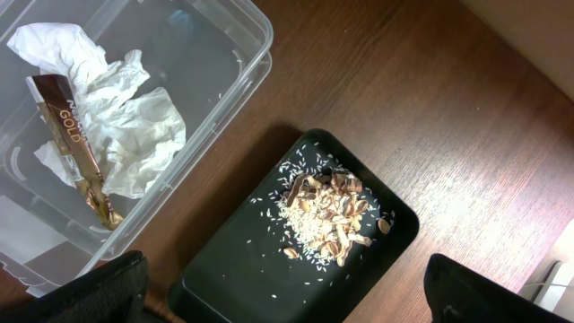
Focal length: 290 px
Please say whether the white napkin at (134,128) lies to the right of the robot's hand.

no

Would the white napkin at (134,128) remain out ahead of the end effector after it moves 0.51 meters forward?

no

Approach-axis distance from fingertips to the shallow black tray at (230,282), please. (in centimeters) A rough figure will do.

20 centimeters

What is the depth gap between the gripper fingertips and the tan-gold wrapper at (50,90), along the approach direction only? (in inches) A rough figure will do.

8 inches

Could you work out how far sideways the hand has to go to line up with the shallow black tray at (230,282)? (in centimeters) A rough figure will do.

left by 7 centimeters

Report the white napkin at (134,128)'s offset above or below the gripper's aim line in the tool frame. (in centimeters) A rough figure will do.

down by 3 centimeters

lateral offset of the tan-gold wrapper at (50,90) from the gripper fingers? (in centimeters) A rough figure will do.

left by 23 centimeters

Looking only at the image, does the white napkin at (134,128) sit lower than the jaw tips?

no

